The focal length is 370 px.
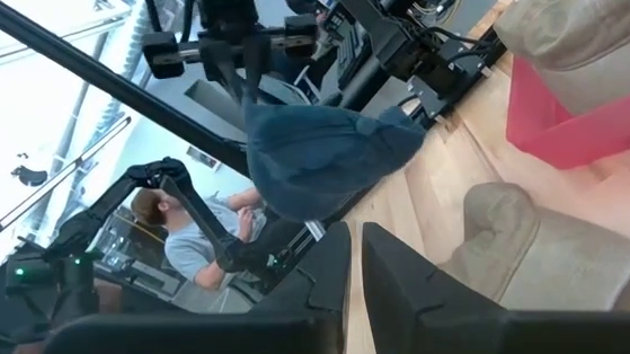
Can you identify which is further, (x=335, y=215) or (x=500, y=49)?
(x=335, y=215)

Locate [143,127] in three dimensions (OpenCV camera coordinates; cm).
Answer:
(-217.8, -62.4, 467.1)

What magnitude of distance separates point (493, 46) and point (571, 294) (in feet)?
1.563

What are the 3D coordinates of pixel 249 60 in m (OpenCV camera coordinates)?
(-0.068, -0.122, 0.381)

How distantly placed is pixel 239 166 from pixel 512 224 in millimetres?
532

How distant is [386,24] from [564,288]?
0.476m

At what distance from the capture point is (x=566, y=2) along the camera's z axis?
35.6 cm

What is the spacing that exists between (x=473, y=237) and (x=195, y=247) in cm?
186.1

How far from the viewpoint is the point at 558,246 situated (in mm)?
294

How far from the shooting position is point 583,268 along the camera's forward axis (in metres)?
0.267

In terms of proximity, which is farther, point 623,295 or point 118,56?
point 118,56

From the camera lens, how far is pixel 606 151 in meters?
0.338

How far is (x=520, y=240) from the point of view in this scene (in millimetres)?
320

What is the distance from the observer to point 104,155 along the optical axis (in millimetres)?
4666

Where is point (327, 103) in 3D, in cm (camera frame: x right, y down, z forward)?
(4.0, -23.6, 117.0)

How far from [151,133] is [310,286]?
199.99 inches

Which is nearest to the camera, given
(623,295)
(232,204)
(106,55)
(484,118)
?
(623,295)

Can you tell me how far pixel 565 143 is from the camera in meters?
0.344

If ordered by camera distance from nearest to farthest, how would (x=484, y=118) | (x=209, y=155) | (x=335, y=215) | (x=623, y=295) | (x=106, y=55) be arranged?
(x=623, y=295)
(x=484, y=118)
(x=209, y=155)
(x=335, y=215)
(x=106, y=55)

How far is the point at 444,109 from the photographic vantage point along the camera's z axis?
0.645 meters

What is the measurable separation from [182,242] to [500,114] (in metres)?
1.885

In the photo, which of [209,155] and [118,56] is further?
[118,56]

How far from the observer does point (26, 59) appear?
3.308 meters
